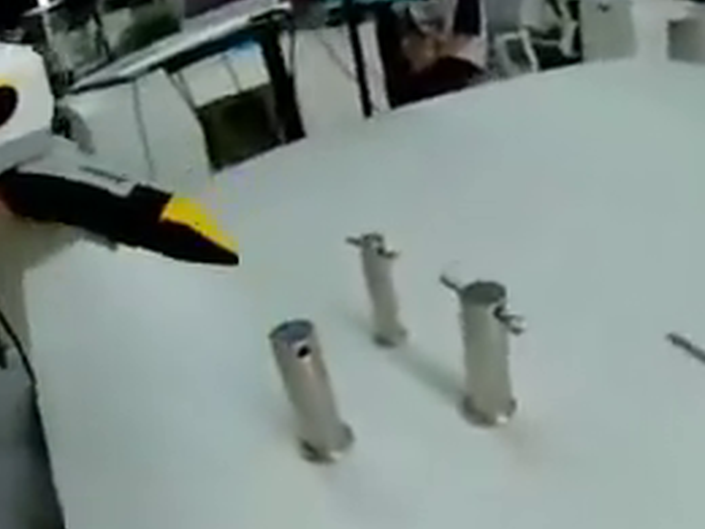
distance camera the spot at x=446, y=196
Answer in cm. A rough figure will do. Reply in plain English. Seen from the camera, the spot at x=446, y=196 lies at a depth of 49 cm.
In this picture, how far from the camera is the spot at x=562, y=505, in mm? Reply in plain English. From the viewpoint of this photo, the spot at x=562, y=505 is 201 mm away.
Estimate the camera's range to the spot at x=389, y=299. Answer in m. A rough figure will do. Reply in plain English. Along the camera's viewing axis, the spot at x=389, y=299 is 0.30 m out.
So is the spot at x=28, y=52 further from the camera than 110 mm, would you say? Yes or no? Yes
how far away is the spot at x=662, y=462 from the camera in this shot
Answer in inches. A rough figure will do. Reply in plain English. The spot at x=662, y=462 sits 8 in from the camera.
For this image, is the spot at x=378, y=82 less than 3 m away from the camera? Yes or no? Yes
